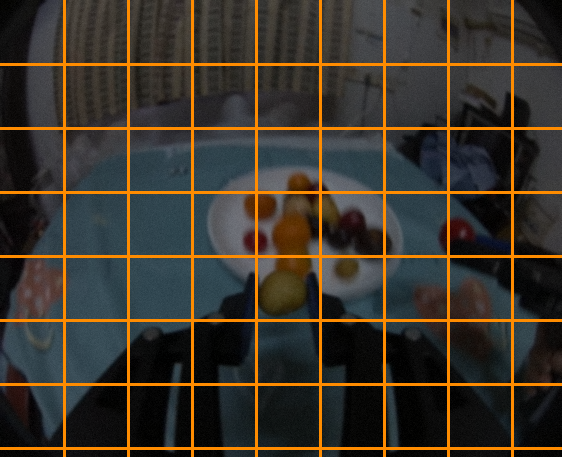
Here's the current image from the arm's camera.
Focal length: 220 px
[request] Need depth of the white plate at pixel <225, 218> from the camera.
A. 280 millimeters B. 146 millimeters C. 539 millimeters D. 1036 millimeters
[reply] A
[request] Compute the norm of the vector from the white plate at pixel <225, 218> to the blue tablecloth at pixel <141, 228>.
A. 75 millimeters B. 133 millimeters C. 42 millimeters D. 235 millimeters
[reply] B
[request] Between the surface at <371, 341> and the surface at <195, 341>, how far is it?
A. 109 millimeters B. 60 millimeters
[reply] B
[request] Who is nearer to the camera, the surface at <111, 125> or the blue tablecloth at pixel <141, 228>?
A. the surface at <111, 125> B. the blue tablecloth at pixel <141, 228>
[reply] B
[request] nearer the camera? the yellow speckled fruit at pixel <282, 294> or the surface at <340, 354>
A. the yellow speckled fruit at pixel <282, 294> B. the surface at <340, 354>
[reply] B
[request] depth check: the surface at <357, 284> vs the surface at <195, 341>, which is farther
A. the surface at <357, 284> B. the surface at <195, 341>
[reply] A
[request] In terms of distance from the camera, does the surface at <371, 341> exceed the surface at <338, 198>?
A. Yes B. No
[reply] B
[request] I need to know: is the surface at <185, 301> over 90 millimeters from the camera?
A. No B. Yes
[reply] B
